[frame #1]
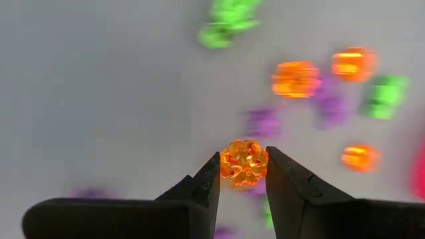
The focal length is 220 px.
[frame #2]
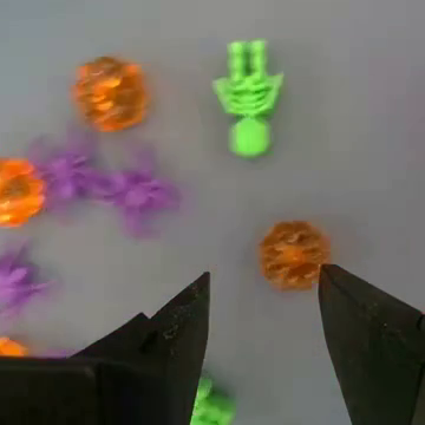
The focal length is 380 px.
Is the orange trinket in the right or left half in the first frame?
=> right
